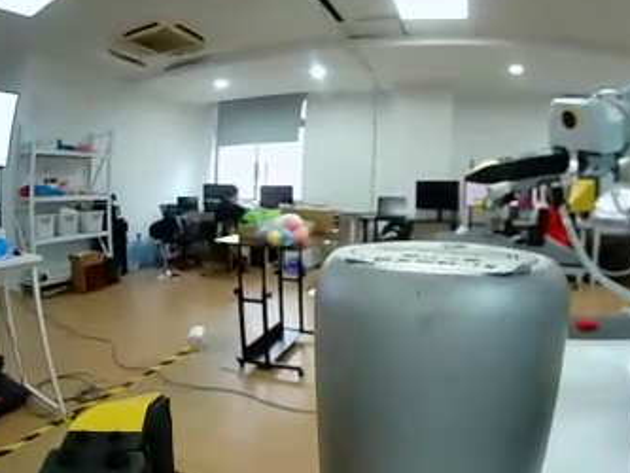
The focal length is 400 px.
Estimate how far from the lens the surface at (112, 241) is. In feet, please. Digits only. 14.9
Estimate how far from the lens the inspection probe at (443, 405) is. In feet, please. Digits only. 0.2
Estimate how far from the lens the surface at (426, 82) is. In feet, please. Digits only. 15.4
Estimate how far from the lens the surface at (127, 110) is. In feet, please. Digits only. 15.6
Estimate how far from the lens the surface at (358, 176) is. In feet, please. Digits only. 16.8
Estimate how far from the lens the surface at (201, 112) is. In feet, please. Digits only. 19.2
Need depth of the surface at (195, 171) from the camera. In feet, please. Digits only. 19.3
